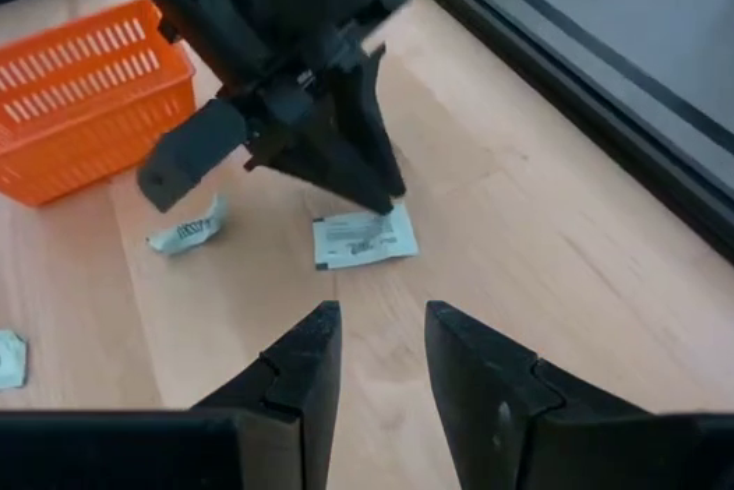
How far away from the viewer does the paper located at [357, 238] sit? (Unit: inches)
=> 11
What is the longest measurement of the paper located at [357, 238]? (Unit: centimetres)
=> 6
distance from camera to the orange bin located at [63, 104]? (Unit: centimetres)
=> 35
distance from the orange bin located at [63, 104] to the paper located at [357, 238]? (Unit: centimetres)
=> 26
